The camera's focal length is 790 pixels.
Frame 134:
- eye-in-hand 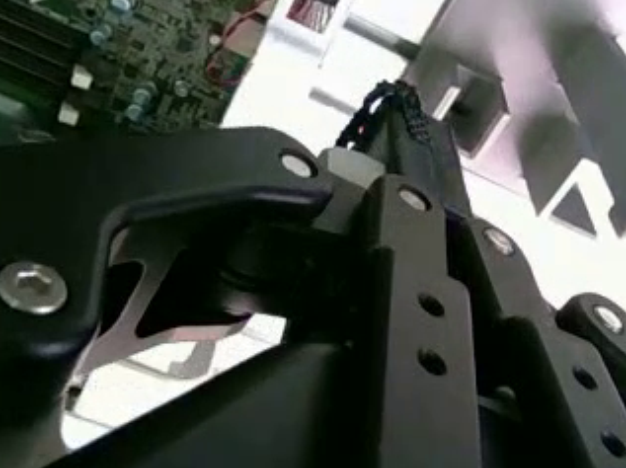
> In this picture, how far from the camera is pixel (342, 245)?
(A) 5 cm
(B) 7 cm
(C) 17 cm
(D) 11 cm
D
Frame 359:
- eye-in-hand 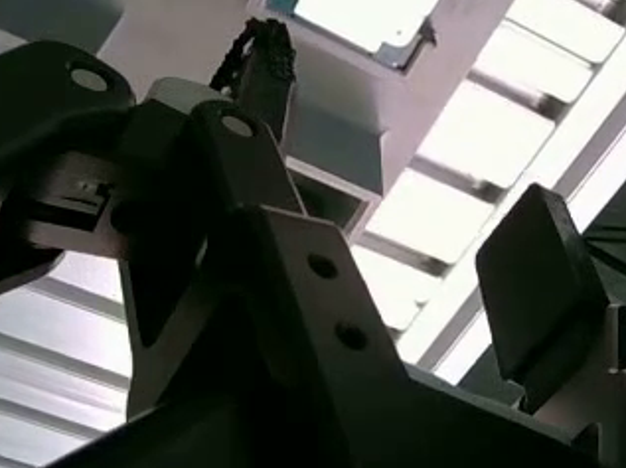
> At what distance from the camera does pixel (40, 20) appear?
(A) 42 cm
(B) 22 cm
B
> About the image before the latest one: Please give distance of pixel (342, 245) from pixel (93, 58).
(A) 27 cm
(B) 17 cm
A
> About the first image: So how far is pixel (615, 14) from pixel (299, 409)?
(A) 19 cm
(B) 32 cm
B
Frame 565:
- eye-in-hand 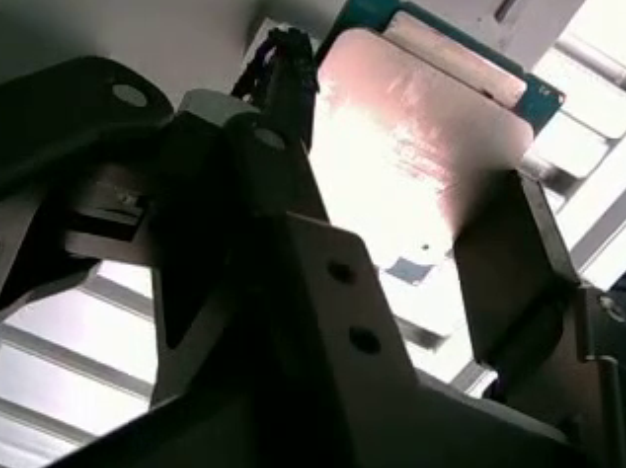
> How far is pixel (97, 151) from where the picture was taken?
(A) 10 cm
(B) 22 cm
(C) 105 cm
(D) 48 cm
A
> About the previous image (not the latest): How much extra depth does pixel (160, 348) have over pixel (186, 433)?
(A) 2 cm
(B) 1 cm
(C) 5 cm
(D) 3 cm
D
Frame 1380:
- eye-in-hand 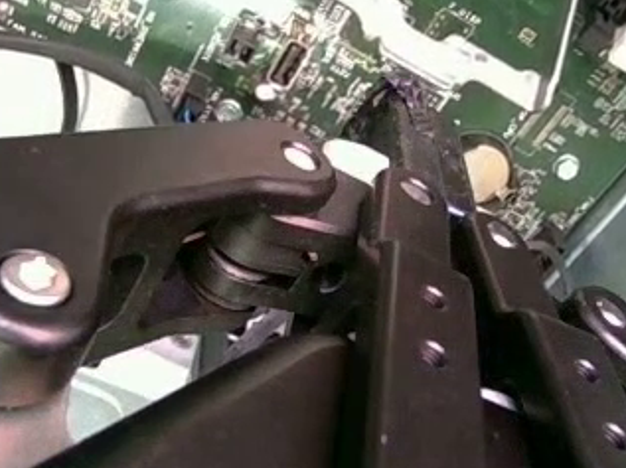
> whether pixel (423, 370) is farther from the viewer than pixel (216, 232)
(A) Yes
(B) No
B
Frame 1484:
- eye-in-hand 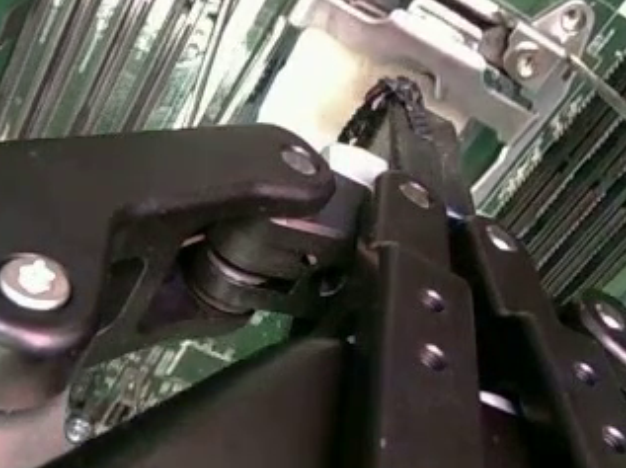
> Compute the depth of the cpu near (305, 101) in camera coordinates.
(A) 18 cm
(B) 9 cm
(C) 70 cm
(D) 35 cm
A
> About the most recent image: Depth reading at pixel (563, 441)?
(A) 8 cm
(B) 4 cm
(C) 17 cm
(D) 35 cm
A
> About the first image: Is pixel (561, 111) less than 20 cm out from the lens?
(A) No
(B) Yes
A
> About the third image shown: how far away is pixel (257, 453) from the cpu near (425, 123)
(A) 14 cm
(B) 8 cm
B
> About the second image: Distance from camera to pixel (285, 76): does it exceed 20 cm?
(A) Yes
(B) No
B
